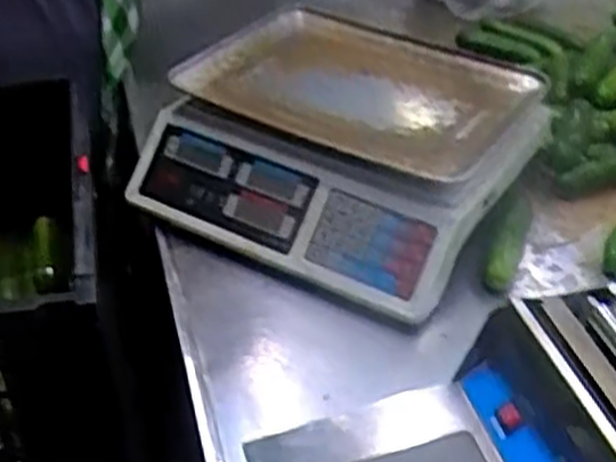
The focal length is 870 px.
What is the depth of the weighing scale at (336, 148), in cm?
91.9
